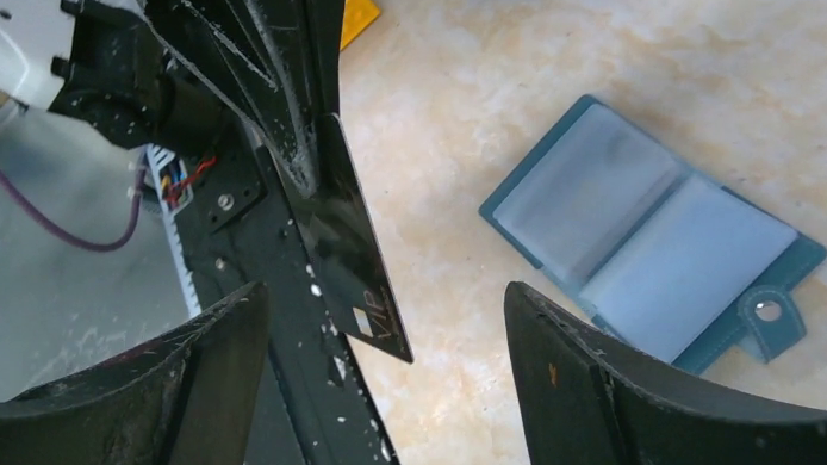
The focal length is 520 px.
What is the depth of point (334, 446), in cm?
36.1
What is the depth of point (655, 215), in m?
0.289
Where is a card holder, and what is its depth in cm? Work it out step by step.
Location: (676, 262)
Opposite edges: (520, 163), (796, 342)
Span in the image = √((796 - 520)² + (342 - 163)²) = 329 px
Real span ≈ 17.3 cm
Distance = focal length · real span / span in the image = 520 · 17.3 / 329 = 27.3 cm
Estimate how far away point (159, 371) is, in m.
0.082
